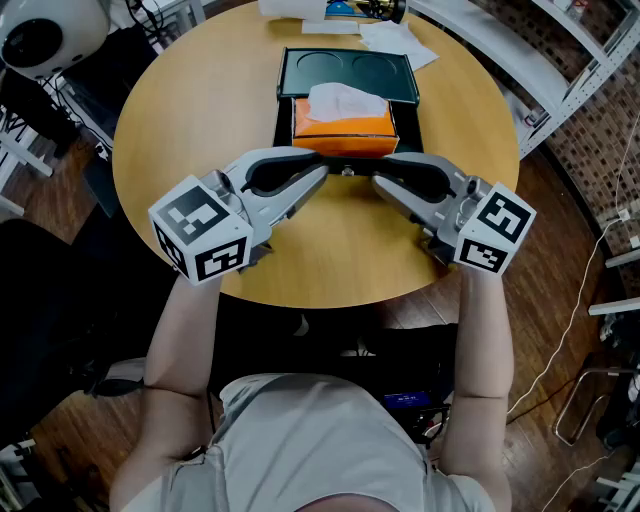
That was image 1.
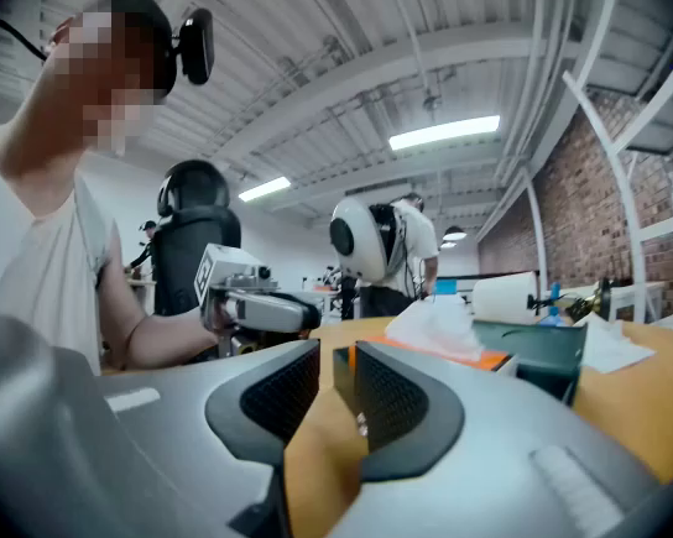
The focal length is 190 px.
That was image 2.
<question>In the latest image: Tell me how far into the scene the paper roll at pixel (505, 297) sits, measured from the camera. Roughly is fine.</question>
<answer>399 mm</answer>
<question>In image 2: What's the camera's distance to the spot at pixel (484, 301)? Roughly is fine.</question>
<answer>463 mm</answer>
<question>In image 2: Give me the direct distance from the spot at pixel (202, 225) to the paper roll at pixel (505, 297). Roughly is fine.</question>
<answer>824 mm</answer>
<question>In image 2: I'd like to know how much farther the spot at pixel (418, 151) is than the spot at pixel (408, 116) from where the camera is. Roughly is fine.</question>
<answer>657 mm</answer>
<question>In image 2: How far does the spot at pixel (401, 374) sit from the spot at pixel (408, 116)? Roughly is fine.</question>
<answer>2902 mm</answer>
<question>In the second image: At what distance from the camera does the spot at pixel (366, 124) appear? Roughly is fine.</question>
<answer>2147 mm</answer>
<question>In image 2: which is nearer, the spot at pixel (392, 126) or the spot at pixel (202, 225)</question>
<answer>the spot at pixel (202, 225)</answer>
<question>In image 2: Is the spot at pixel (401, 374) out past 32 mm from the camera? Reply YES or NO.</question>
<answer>YES</answer>
